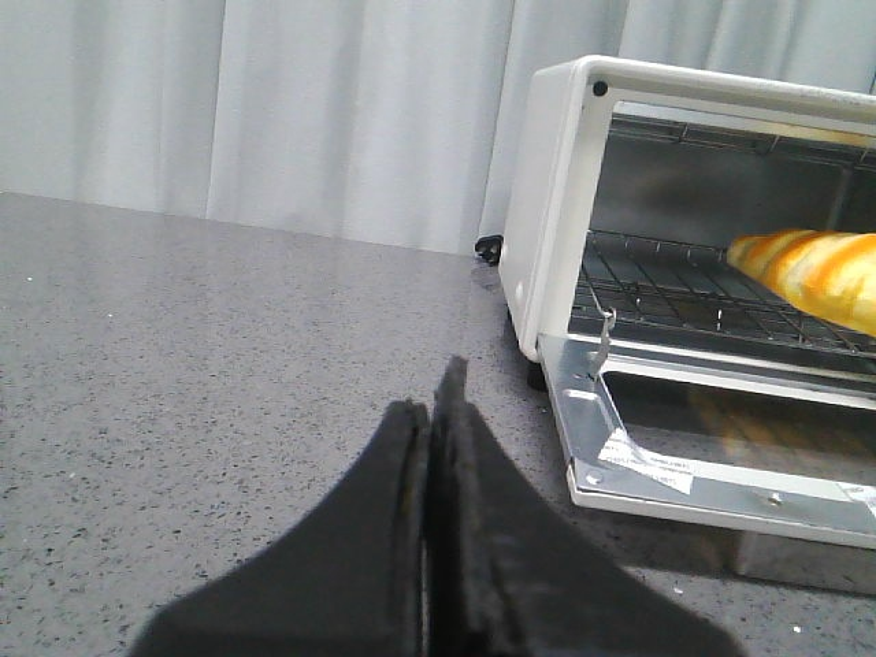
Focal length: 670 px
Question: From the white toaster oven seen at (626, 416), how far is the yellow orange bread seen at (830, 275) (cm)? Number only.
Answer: 14

